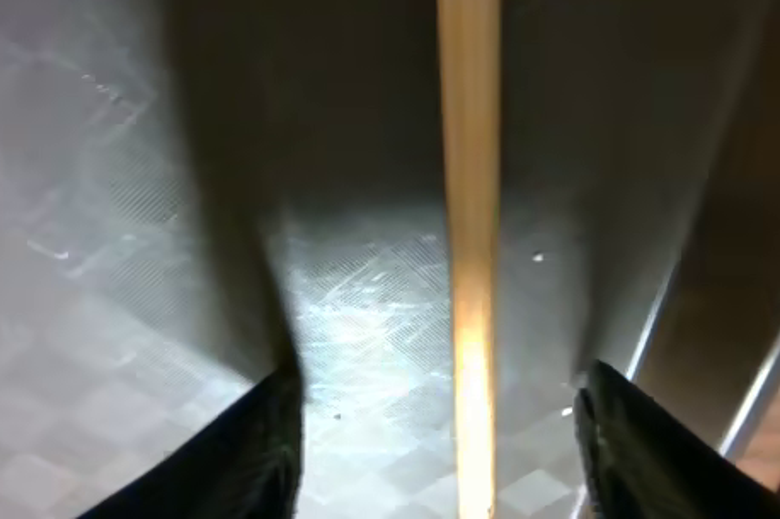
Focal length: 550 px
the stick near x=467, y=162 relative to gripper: 0.005 m to the right, then 0.046 m up, then 0.001 m back.
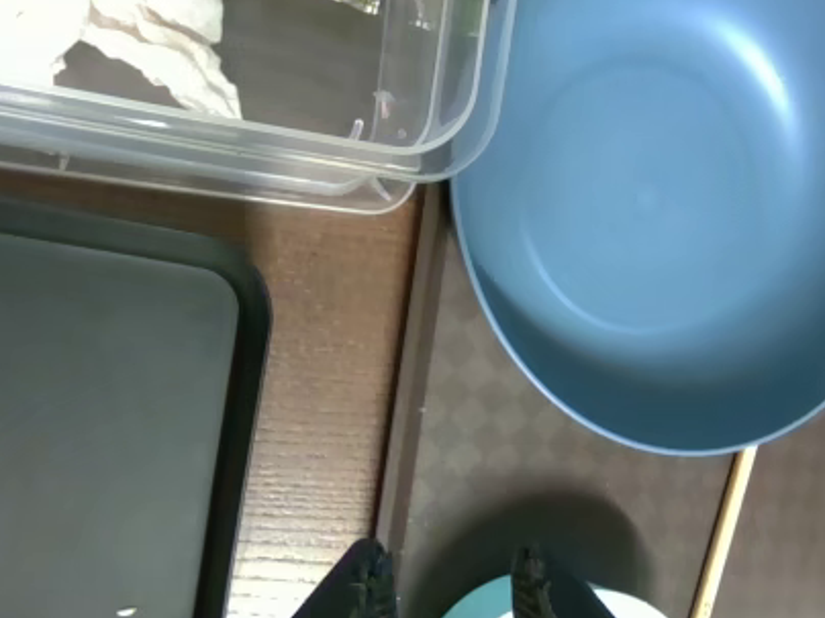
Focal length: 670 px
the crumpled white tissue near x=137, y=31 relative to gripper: 0.094 m to the left, then 0.068 m up, then 0.151 m forward.
